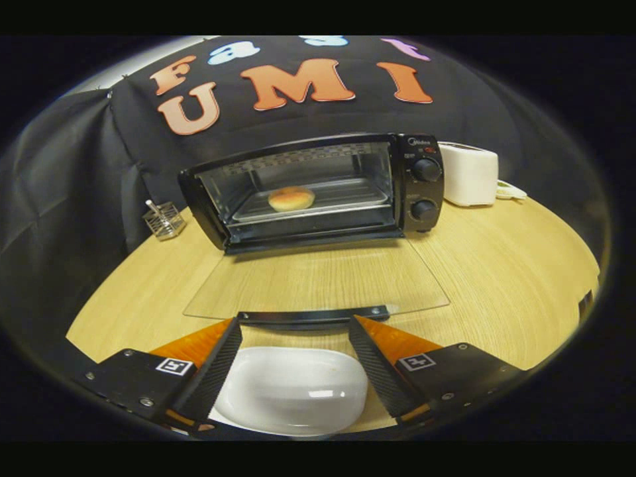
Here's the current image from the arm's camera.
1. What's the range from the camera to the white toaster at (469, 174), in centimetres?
31.2 cm
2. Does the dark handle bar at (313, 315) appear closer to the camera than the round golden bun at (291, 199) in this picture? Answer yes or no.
Yes
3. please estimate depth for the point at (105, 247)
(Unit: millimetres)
563 mm
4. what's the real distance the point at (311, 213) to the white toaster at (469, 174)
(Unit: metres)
0.310 m
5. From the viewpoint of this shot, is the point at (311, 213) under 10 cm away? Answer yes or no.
No
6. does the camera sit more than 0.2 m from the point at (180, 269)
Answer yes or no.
Yes
